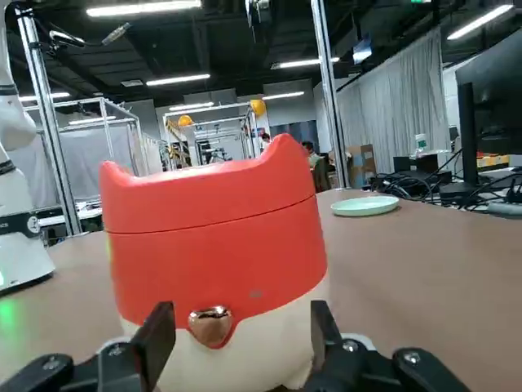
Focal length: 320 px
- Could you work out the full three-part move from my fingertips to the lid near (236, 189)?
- 0.7cm to the left / 5.5cm up / 3.9cm forward
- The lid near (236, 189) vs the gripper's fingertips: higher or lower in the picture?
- higher
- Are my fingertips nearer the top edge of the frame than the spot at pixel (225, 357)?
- yes
